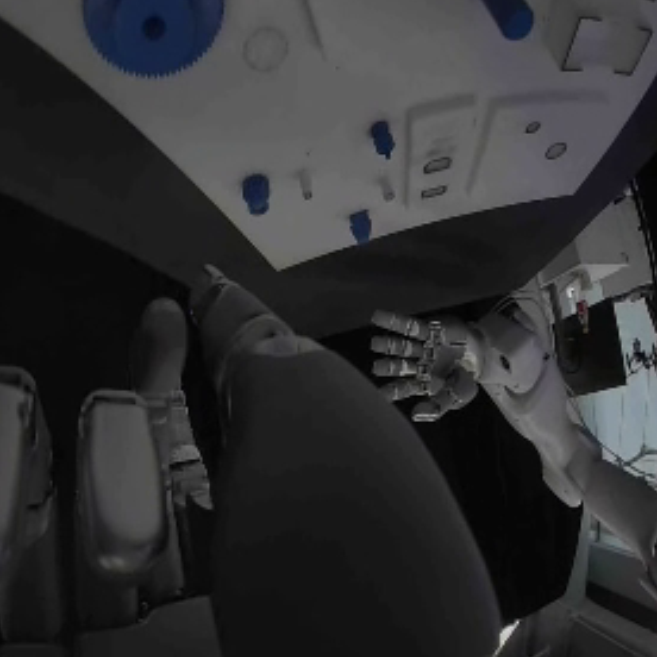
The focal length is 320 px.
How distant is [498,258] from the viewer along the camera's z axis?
0.52m

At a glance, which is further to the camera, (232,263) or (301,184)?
(232,263)

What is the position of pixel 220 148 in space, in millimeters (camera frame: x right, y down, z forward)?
(-68, -102, 204)

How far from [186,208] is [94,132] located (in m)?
0.10

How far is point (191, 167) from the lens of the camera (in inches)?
8.27

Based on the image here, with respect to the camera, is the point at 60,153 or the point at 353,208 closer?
the point at 60,153

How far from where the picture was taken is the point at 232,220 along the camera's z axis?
281 mm

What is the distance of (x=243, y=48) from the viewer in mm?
147

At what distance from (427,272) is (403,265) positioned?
0.06m

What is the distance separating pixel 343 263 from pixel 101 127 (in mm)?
329

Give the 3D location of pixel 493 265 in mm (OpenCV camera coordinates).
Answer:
(290, -94, 543)

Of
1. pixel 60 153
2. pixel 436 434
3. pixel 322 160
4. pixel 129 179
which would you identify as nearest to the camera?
pixel 60 153

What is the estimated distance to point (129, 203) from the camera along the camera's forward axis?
0.22m

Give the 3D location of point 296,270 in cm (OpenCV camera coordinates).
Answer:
(-4.1, -6.2, 42.6)

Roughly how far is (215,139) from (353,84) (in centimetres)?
9.2

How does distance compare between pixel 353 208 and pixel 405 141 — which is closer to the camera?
pixel 405 141

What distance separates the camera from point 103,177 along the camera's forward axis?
18.6 cm

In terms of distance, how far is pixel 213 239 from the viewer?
309mm

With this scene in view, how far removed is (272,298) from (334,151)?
28.6cm

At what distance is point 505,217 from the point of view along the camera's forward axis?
1.271 feet

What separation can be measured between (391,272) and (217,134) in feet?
1.17

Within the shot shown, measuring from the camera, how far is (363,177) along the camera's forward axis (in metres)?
0.28

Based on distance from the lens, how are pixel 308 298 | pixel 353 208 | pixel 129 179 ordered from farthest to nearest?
1. pixel 308 298
2. pixel 353 208
3. pixel 129 179
